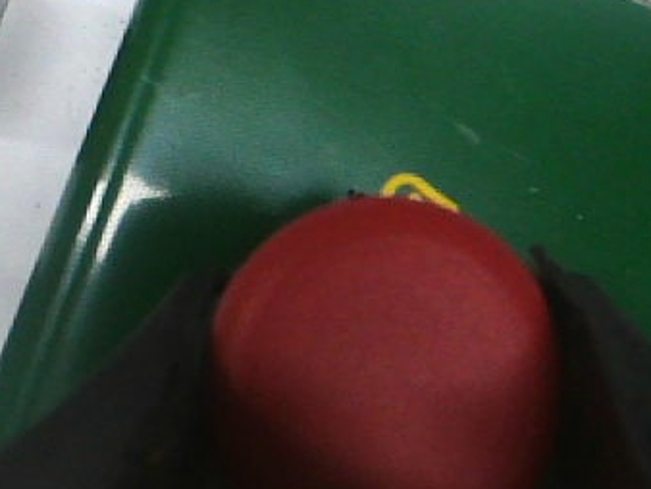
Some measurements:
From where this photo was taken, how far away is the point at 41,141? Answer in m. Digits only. 0.247
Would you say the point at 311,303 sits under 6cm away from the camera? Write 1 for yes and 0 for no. 0
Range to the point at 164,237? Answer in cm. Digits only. 18.4
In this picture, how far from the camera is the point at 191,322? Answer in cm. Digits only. 10.0
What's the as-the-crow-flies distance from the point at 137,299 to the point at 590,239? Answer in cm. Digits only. 9.1
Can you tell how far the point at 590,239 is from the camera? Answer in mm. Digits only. 196
